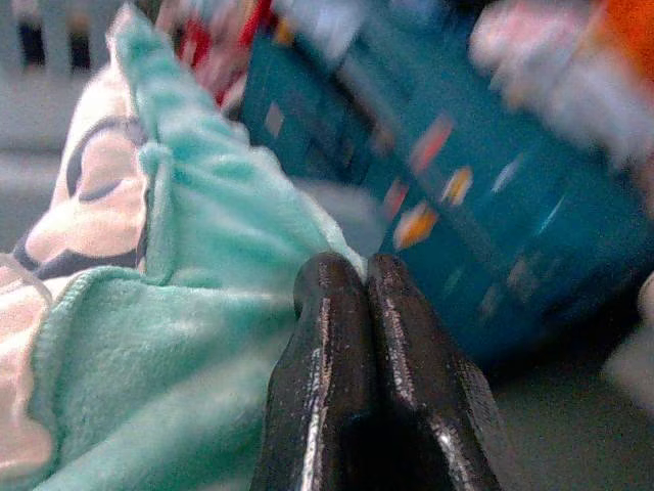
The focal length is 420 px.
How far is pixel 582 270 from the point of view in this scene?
34.7cm

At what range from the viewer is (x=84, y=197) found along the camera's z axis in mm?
129

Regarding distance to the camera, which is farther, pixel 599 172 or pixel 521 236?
pixel 599 172

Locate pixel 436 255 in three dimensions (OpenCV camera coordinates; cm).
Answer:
(10.8, 1.3, 41.7)

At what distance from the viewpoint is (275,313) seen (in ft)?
0.34

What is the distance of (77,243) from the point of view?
11.0 centimetres

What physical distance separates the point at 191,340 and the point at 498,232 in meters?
0.33

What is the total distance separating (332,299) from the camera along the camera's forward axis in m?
0.07

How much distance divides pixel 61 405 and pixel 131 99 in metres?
0.12

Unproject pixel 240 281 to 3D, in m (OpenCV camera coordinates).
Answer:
(-0.023, 0.010, 0.108)

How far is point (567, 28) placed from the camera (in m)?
0.45

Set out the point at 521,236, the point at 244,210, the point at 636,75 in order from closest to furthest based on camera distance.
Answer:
the point at 244,210
the point at 521,236
the point at 636,75

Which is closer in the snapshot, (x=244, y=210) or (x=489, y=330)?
(x=244, y=210)

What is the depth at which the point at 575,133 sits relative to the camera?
0.42m

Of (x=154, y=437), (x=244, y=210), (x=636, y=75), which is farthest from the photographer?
(x=636, y=75)

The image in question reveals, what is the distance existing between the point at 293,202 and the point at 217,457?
74 millimetres

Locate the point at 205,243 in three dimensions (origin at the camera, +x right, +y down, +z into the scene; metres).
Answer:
(-0.034, 0.000, 0.115)

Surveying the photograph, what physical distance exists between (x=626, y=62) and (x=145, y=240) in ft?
1.70

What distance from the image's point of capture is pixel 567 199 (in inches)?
14.79

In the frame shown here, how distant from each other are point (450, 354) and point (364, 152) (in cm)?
45.5

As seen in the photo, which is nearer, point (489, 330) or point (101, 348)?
point (101, 348)

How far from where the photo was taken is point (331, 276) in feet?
0.28
